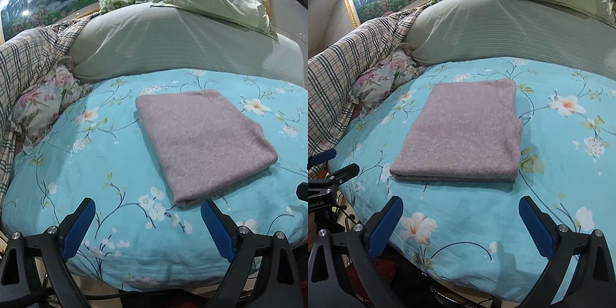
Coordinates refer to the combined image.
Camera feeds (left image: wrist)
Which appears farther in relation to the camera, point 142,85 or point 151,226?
point 142,85

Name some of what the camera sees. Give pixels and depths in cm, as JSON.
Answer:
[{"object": "blue flowered bed sheet", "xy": [94, 170], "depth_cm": 27.5}, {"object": "folded pink cloth", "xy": [200, 144], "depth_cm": 24.1}]

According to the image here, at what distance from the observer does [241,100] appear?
15.86 inches

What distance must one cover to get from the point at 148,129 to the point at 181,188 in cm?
15.1

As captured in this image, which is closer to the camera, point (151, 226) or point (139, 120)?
point (151, 226)

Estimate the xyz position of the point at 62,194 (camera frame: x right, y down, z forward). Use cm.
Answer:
(-17.8, 7.9, 23.8)

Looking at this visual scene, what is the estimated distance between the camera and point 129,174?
0.843ft

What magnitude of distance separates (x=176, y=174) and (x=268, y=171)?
17.6cm

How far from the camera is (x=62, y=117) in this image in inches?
18.69

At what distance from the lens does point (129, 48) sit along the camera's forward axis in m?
0.50

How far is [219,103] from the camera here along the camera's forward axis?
1.069ft

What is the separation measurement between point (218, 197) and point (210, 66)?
0.59 meters

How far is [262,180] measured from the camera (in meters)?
0.19

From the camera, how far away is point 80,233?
0.08 metres

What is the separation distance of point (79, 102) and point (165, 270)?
61.6cm

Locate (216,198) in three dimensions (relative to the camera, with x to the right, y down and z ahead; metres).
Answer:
(0.093, 0.065, 0.198)

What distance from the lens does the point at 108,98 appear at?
48.4cm

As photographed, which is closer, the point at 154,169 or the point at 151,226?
the point at 151,226
